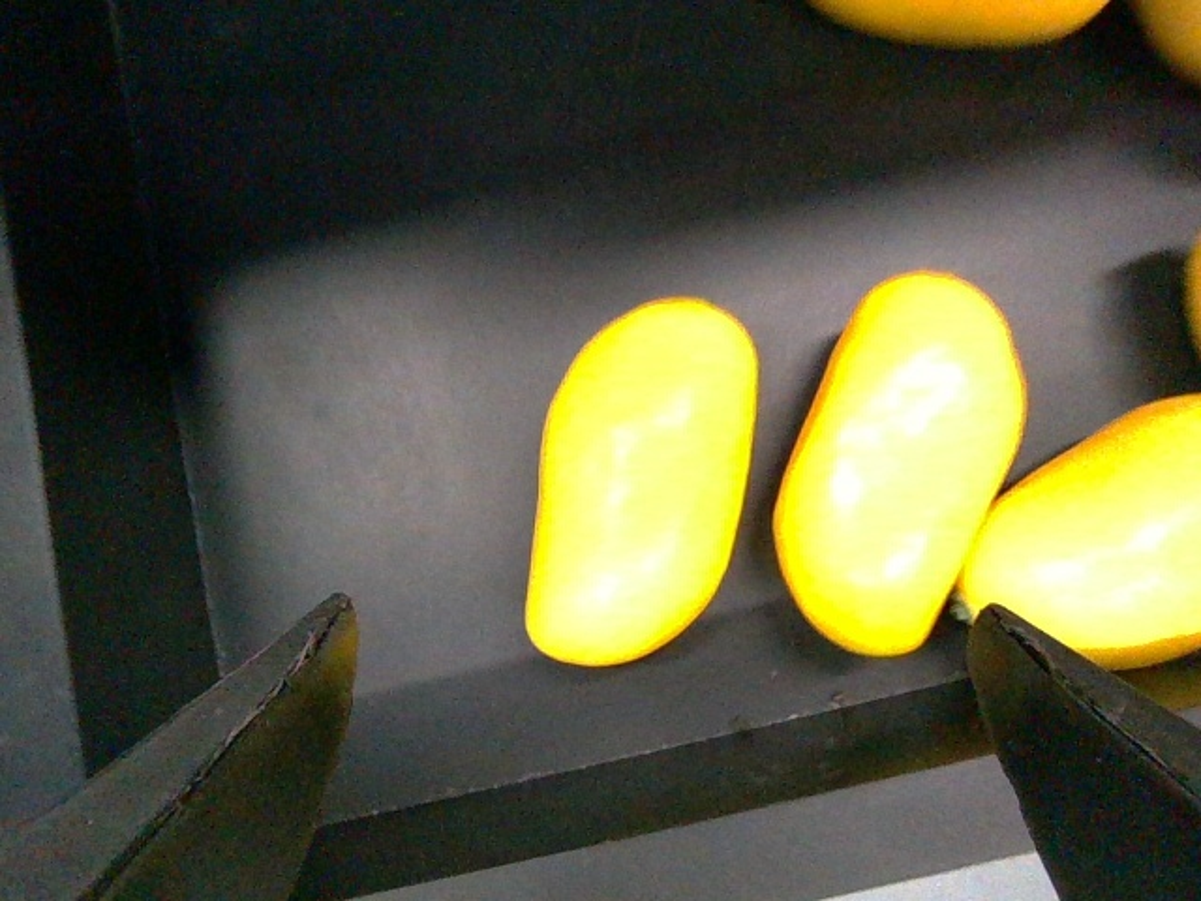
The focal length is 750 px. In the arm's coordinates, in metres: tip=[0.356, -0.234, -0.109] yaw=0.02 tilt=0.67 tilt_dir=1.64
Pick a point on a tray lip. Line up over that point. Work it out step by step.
Tray lip: at (753, 742)
Spot straight below the gripper: (645, 602)
Gap right in the image ~ 0.029 m
Gap up in the image ~ -0.038 m
Image right, in the arm's axes = (cos(yaw), sin(yaw)) = (cos(0.02), sin(0.02)) = (1.000, 0.020)
Image up, in the arm's axes = (-sin(yaw), cos(yaw)) = (-0.020, 1.000)
Move = gap right * image right + gap up * image up = 0.029 * (1.000, 0.020) + (-0.038) * (-0.020, 1.000) = (0.030, -0.037) m
New position = tip + move = (0.356, -0.234) + (0.030, -0.037) = (0.386, -0.271) m
Distance to move = sqrt(0.030**2 + (-0.037)**2) = 0.048 m
Lined up before moving (within 0.02 m)? 0.048 >= 0.02, so no
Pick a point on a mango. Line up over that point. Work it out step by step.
Mango: at (646, 479)
Spot straight below the gripper: (645, 602)
Gap right in the image ~ 0.000 m
Gap up in the image ~ 0.029 m
Image right, in the arm's axes = (cos(yaw), sin(yaw)) = (cos(0.02), sin(0.02)) = (1.000, 0.020)
Image up, in the arm's axes = (-sin(yaw), cos(yaw)) = (-0.020, 1.000)
Move = gap right * image right + gap up * image up = 0.000 * (1.000, 0.020) + 0.029 * (-0.020, 1.000) = (-0.001, 0.029) m
New position = tip + move = (0.356, -0.234) + (-0.001, 0.029) = (0.355, -0.205) m
Distance to move = sqrt((-0.001)**2 + 0.029**2) = 0.029 m
Lined up before moving (within 0.02 m)? 0.029 >= 0.02, so no
